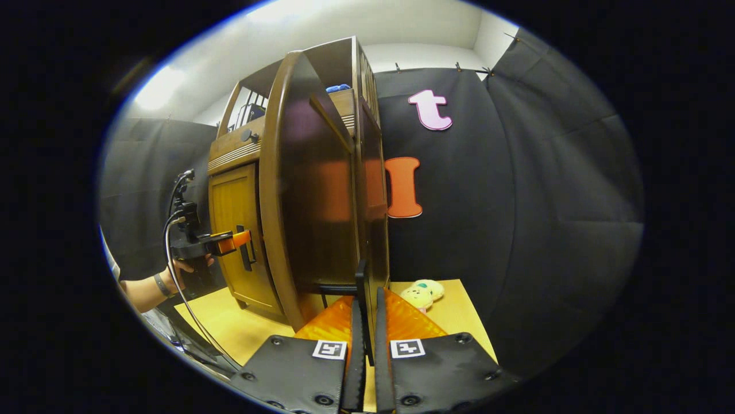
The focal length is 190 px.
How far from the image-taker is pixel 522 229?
63.0 cm

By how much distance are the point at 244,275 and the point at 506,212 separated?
1050 mm

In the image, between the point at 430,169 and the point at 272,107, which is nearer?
the point at 272,107

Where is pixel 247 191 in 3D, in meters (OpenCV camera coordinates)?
(-0.304, -0.056, 0.387)

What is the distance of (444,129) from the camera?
2.412 feet

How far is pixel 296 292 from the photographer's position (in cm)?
8.9

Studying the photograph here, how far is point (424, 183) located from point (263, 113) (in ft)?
2.439

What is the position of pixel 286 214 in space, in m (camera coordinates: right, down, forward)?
(-0.044, 0.002, 0.091)

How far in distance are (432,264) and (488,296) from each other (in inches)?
15.85

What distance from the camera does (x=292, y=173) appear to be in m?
0.101

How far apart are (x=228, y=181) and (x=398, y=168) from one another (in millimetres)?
646

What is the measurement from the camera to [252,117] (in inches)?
18.88

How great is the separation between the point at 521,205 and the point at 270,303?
3.506 ft

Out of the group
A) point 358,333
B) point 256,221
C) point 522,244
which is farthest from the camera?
point 522,244

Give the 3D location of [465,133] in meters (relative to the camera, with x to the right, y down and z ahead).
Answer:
(0.459, -0.418, 0.714)

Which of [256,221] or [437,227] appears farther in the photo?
[437,227]

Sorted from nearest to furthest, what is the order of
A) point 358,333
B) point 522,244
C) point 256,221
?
point 358,333, point 256,221, point 522,244

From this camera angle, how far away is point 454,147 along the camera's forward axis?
73.2 centimetres

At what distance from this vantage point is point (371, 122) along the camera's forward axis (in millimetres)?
436

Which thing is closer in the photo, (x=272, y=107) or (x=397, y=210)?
(x=272, y=107)

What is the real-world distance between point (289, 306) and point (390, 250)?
757 mm

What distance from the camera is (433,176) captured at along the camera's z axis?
76.1 centimetres

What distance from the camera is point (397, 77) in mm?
762
